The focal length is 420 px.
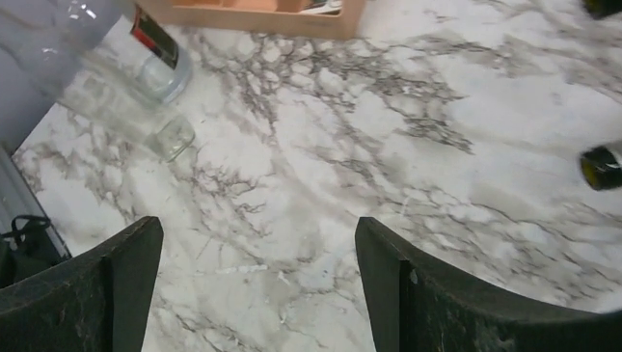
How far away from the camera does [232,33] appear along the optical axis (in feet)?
1.766

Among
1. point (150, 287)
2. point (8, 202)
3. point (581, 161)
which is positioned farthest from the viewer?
point (8, 202)

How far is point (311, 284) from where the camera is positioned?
15.64 inches

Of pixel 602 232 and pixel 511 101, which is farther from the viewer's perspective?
pixel 511 101

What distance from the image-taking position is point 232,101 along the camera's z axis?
501 millimetres

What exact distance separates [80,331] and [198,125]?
44.6 cm

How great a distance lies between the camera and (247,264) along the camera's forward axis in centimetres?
42.6

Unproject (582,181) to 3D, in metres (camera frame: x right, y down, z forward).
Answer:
(0.216, 0.004, 0.351)

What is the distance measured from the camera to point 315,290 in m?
0.394

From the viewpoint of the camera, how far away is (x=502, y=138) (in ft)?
1.253

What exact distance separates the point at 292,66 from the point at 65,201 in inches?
14.29

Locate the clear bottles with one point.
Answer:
(81, 40)

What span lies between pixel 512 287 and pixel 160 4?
0.516 metres

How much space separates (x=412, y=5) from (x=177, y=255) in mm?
375

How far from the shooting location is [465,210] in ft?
1.224

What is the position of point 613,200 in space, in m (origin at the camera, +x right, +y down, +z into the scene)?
(0.232, 0.018, 0.340)

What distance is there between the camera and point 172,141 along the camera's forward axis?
0.512 meters

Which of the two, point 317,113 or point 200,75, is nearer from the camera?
point 317,113
